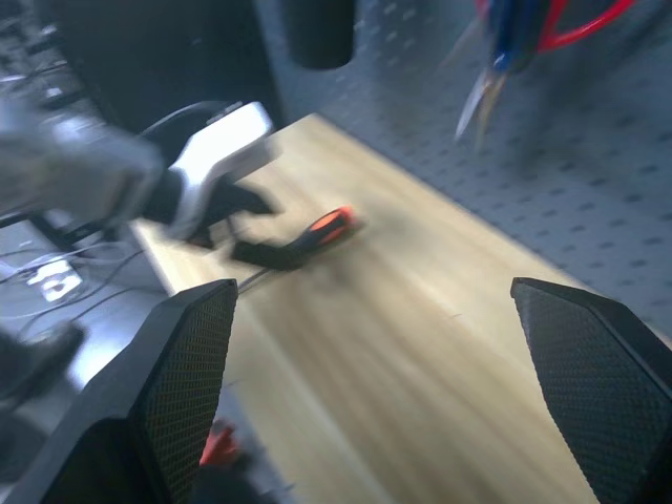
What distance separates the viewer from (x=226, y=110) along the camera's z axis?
0.327 m

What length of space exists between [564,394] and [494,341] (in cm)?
26.7

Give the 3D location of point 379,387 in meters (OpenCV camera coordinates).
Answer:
(0.039, 0.107, 0.323)

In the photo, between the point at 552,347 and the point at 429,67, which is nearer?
the point at 552,347

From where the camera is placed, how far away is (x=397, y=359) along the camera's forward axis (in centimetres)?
33.6

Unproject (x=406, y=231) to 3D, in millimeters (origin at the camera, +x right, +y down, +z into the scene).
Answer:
(79, -19, 427)

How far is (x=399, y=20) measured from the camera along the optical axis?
36.4 cm

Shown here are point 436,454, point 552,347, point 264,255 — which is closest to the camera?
point 552,347

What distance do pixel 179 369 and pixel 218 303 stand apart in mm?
24

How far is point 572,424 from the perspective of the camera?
0.261 feet

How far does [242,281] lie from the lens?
41.8cm

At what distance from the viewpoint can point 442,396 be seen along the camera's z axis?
0.311 meters

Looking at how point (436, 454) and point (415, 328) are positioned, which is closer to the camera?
point (436, 454)

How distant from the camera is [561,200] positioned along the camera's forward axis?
1.062 feet

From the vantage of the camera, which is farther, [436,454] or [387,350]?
[387,350]

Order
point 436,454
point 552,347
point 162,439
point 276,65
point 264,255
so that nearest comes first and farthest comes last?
point 162,439 → point 552,347 → point 436,454 → point 264,255 → point 276,65

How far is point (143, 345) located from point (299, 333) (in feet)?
0.994

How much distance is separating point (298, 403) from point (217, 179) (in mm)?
183

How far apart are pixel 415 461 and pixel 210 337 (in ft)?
0.820

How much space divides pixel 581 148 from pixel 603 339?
26.5cm

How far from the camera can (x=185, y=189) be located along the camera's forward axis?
0.968ft

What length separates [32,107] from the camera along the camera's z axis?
24.7cm

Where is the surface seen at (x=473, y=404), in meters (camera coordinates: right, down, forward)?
(0.105, 0.114, 0.303)
